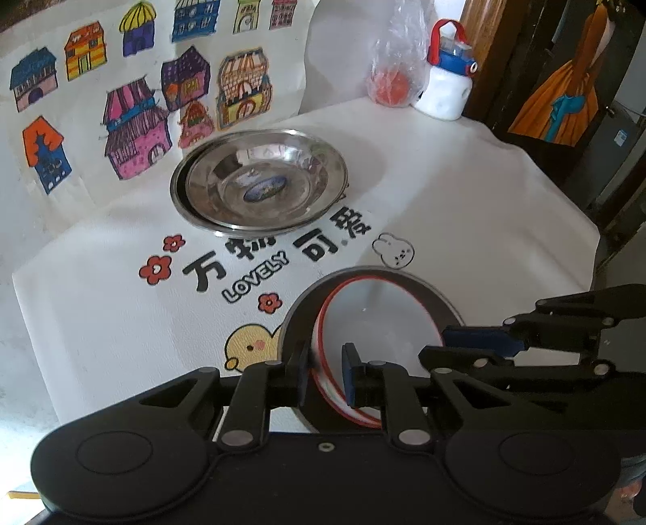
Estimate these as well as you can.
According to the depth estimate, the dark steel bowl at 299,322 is 0.162 metres from the camera.
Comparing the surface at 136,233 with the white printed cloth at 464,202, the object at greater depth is the white printed cloth at 464,202.
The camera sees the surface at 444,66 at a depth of 0.389 metres.
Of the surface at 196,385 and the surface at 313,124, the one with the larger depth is the surface at 313,124.
